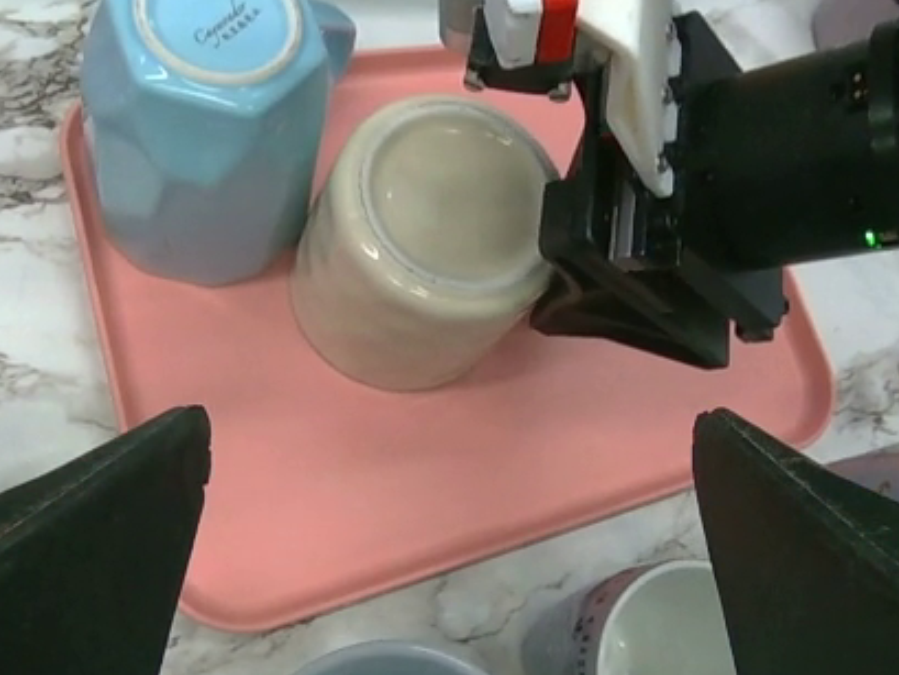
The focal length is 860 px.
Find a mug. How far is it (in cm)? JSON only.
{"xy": [212, 60], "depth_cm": 24.3}
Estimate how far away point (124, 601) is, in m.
0.116
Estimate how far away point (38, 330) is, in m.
0.310
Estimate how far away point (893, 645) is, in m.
0.078
